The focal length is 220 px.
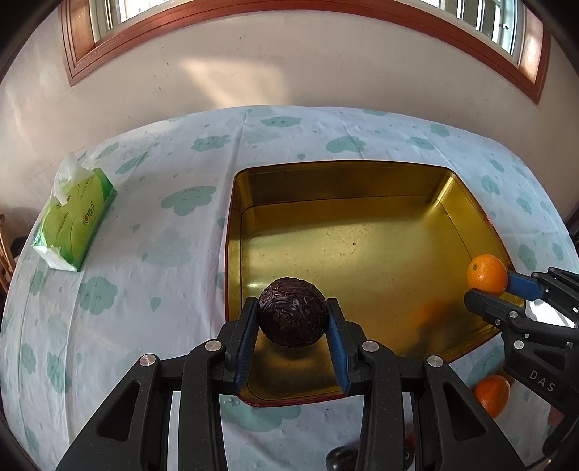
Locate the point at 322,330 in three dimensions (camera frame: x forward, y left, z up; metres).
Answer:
(0.104, -0.016, -0.042)

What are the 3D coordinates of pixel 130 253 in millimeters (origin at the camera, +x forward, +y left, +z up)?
(193, 170, -9)

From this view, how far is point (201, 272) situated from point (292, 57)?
49.4cm

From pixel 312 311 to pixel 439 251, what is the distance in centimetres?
17.0

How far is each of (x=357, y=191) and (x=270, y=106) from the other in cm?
28.3

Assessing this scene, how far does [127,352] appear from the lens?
13.7cm

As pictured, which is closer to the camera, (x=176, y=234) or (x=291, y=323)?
(x=291, y=323)

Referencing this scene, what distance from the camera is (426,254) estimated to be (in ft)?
0.62

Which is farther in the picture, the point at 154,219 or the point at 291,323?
the point at 154,219

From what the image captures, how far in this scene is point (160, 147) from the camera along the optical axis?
31.2 centimetres

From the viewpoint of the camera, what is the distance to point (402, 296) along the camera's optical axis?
0.17 m

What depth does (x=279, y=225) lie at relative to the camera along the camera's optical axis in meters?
0.21

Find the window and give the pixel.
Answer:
(265, 3)

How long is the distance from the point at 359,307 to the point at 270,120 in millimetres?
329

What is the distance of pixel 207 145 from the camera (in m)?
0.30

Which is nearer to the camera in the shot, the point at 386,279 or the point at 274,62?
the point at 386,279

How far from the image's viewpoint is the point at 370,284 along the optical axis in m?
0.17

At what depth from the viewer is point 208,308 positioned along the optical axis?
6.47 inches

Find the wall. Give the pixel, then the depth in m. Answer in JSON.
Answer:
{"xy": [231, 75], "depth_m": 0.405}
